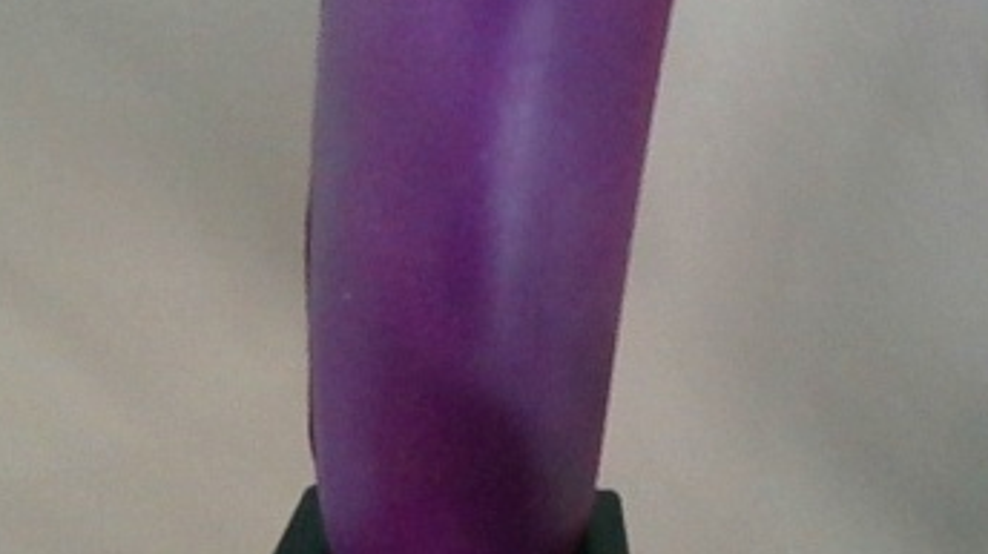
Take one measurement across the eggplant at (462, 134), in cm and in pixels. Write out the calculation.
True size ≈ 3.2 cm
Edge pixels: (317, 103), (640, 172)
Size in the image = sqrt((640 - 317)^2 + (172 - 103)^2) = 330 px
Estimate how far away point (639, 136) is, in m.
0.11
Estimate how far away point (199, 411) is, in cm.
34.3
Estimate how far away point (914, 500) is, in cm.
29.9
